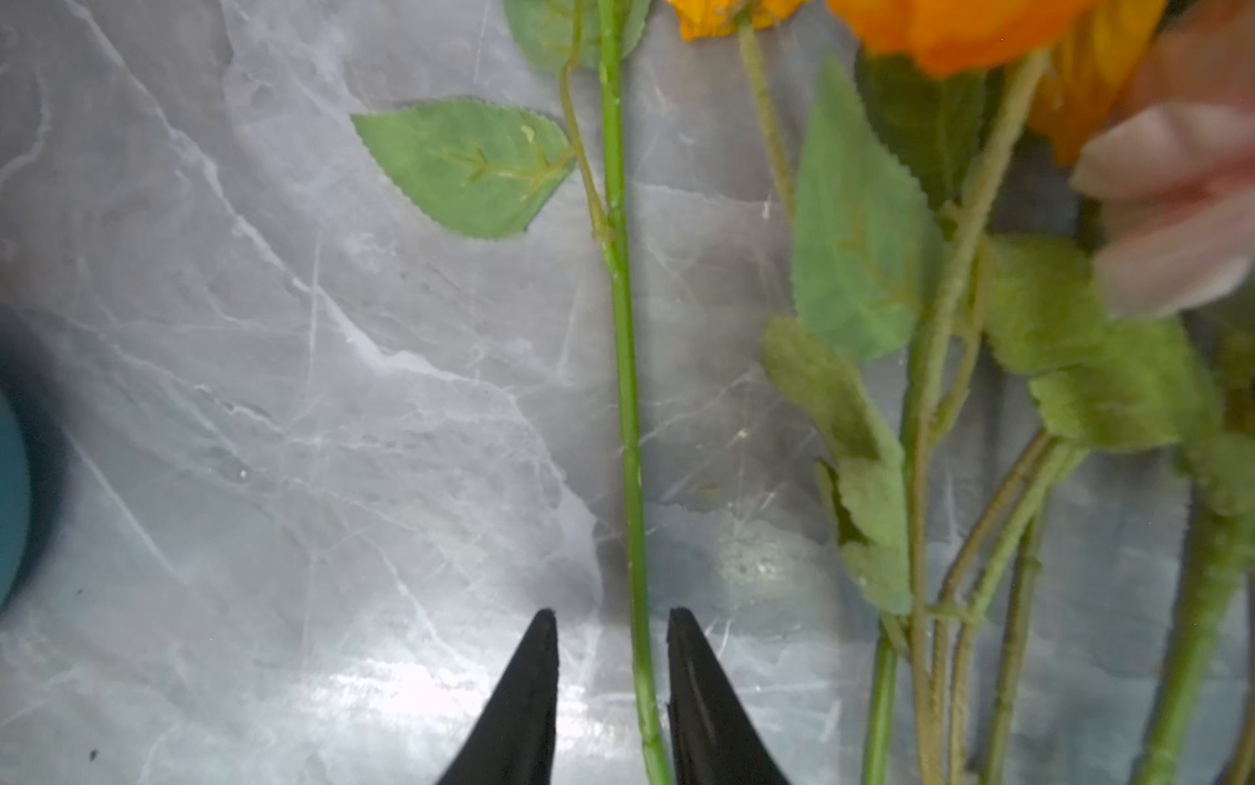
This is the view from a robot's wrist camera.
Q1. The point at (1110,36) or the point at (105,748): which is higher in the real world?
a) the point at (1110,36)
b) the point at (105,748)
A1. a)

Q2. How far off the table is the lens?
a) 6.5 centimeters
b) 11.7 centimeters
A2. b)

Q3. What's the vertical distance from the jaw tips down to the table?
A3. 2.2 centimeters

